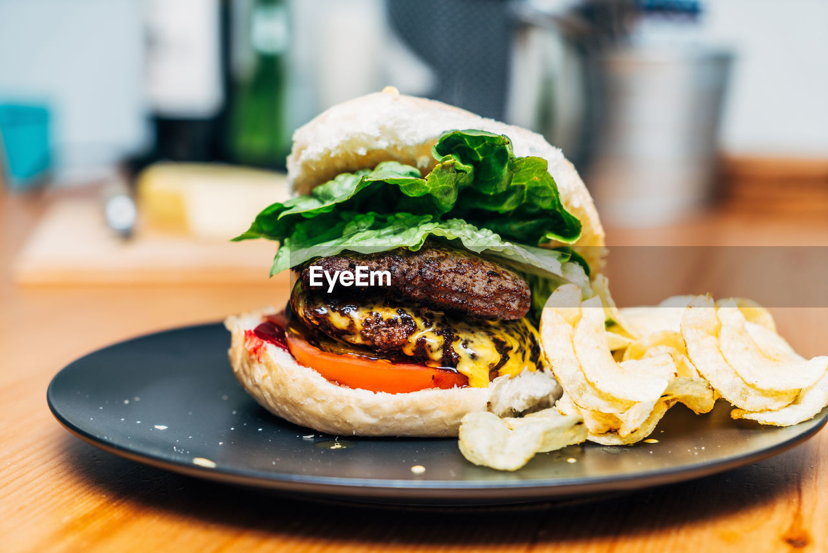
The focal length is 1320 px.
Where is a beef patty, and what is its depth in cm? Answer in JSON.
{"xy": [420, 334], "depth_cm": 42.8}
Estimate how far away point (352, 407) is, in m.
0.41
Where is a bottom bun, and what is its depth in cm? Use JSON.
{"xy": [363, 404], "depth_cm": 41.2}
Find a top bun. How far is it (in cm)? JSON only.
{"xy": [414, 144], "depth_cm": 44.0}
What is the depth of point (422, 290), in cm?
42.8
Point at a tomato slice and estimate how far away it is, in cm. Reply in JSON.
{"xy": [372, 370], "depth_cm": 42.3}
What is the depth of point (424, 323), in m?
0.43
